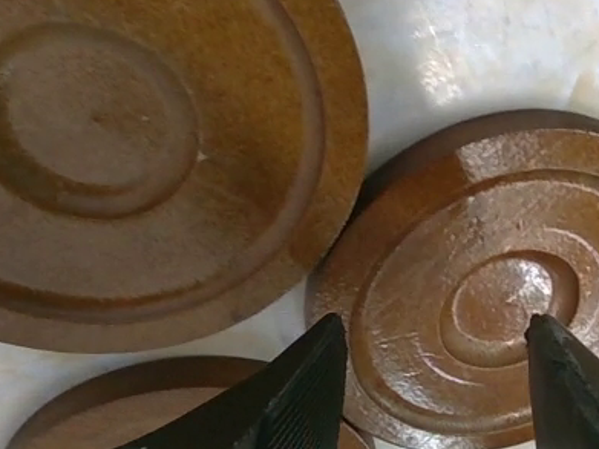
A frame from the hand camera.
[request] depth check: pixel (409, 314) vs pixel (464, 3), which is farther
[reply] pixel (409, 314)
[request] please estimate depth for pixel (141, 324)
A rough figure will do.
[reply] 16 cm
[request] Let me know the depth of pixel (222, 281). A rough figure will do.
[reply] 16 cm
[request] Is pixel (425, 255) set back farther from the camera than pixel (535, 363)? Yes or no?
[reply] yes
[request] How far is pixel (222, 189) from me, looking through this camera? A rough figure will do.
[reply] 15 cm
